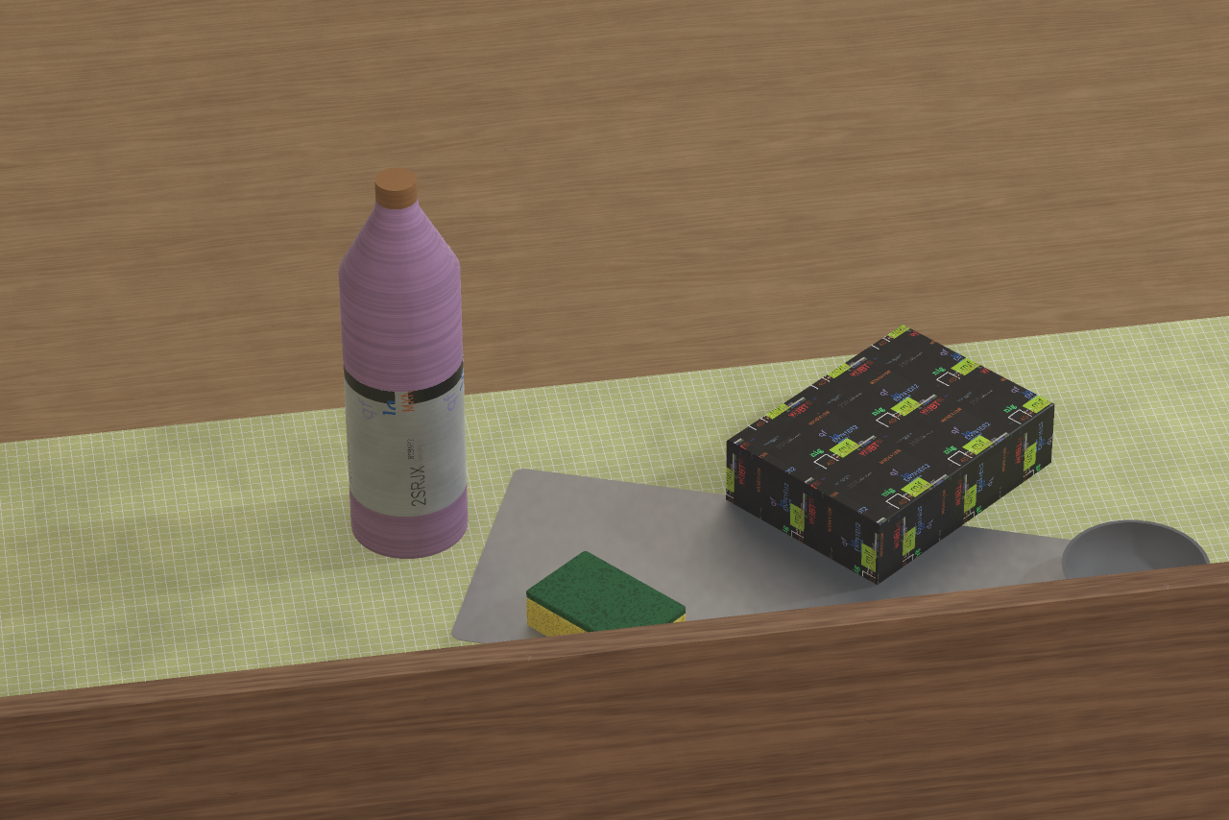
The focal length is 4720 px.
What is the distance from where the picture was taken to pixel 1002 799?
9.612 feet

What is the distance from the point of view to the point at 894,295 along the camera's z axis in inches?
204.94

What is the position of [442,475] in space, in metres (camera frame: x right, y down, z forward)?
(-0.127, 0.049, 3.481)

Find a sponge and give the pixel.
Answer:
[595, 600]

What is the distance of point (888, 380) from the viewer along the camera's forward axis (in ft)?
11.789

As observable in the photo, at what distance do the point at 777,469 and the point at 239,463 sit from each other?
421 mm

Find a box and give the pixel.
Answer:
(889, 453)

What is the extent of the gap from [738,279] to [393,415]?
1825mm

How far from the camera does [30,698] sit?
109.23 inches

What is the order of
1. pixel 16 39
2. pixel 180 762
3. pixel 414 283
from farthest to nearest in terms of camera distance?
1. pixel 16 39
2. pixel 414 283
3. pixel 180 762

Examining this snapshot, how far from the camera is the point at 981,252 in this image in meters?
5.271

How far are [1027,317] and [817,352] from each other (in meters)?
0.241

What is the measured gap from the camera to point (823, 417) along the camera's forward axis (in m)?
3.557

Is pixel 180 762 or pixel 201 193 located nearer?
pixel 180 762

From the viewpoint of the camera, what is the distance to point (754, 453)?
352.1 centimetres

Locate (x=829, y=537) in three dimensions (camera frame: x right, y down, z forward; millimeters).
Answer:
(159, 94, 3500)

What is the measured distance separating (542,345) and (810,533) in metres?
1.644

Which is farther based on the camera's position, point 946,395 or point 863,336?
point 863,336

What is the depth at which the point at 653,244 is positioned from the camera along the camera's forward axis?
5.287 m
